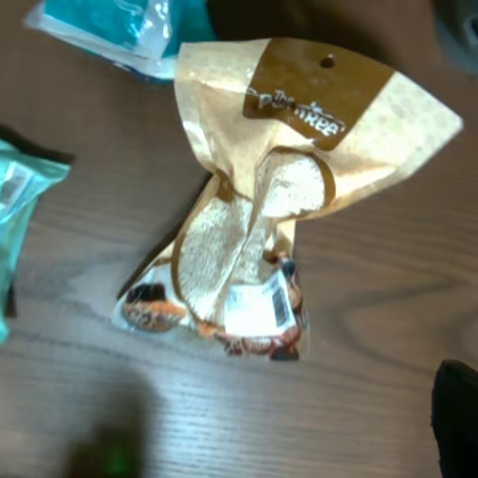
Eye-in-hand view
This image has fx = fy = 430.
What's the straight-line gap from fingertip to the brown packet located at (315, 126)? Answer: 21.1 centimeters
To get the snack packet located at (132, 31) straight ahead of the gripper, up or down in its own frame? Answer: up
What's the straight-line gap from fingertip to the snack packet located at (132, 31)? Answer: 19.7 centimeters
